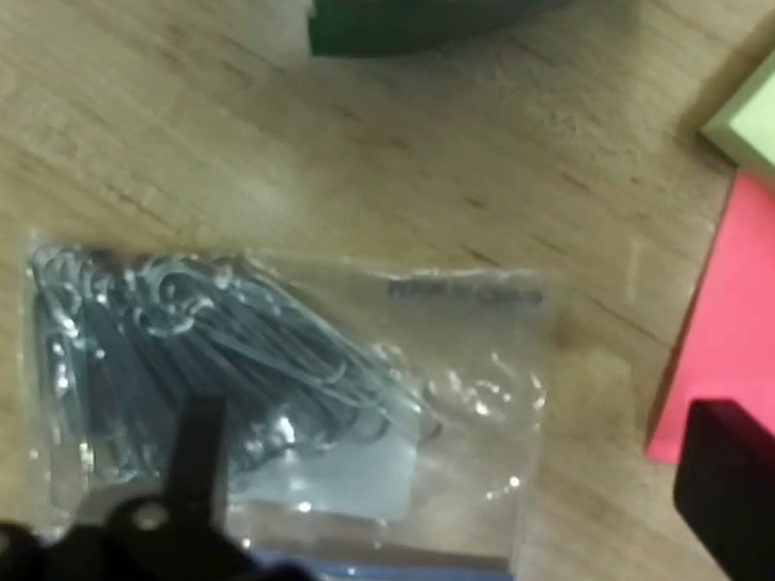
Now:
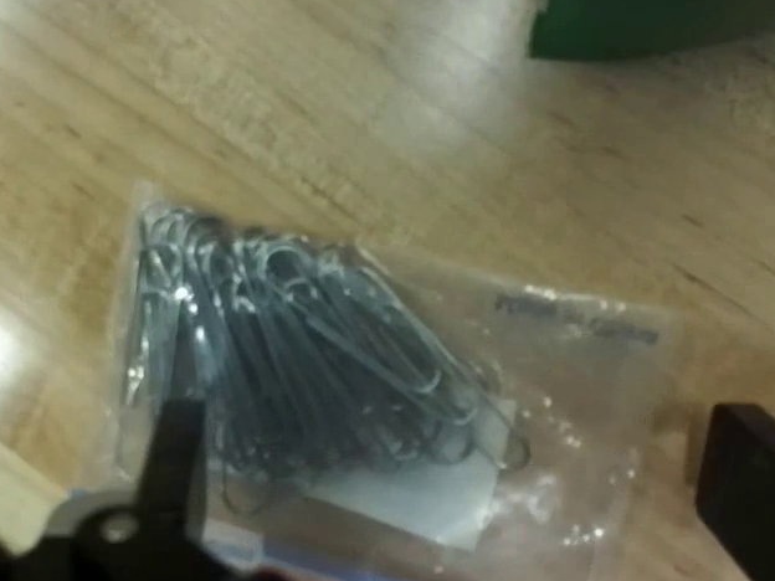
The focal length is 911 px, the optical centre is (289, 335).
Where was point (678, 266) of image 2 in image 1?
[466, 246]
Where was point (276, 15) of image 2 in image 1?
[62, 24]
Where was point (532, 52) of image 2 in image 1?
[313, 51]
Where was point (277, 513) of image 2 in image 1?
hidden
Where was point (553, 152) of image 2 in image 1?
[343, 145]
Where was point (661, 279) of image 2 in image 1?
[452, 259]
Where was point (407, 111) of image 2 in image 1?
[202, 113]
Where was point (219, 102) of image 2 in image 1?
[15, 114]
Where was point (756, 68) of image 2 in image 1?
[520, 57]
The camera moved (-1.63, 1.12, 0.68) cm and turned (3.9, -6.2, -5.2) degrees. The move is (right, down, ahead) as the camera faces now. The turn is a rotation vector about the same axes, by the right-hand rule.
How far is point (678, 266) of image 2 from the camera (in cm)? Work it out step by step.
In image 1: (466, 246)
Lens distortion: small
Without the rotation = (466, 246) rotated by (-3.9, 6.2, 5.2) degrees = (575, 328)
Shift in x = 575 - 678 = -103 px
Pixels from centre = 575 - 289 = 286 px
Depth = (focal length × move right - pixels from centre × move ahead) / shift = (911 × (-1.63) - 286 × 0.68) / (-103) = (-1484.93 - 194.48) / (-103) = -1679.41 / (-103) = 16.3 cm
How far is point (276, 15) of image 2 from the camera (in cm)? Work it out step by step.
In image 1: (62, 24)
Lens distortion: small
Without the rotation = (62, 24) rotated by (-3.9, 6.2, 5.2) degrees = (193, 83)
Shift in x = 193 - 276 = -83 px
Pixels from centre = 193 - 289 = -96 px
Depth = (focal length × move right - pixels from centre × move ahead) / shift = (911 × (-1.63) - (-96) × 0.68) / (-83) = (-1484.93 - (-65.28)) / (-83) = -1419.65 / (-83) = 17.1 cm
